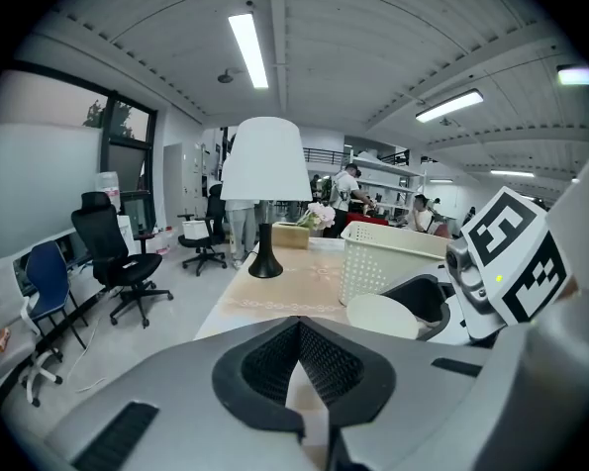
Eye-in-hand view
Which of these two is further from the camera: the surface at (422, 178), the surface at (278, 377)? The surface at (422, 178).
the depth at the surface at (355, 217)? 7.1 feet.
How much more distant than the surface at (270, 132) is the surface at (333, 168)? 14.5 feet.
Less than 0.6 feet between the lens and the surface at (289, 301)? No.
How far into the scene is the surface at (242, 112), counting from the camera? 8.9 feet.
